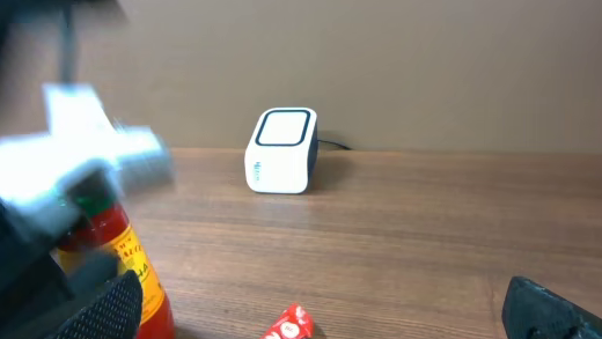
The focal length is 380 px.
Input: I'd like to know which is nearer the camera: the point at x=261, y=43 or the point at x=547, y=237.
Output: point at x=547, y=237
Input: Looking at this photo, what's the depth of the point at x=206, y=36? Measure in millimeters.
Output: 622
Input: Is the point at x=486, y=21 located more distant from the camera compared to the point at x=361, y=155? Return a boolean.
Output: False
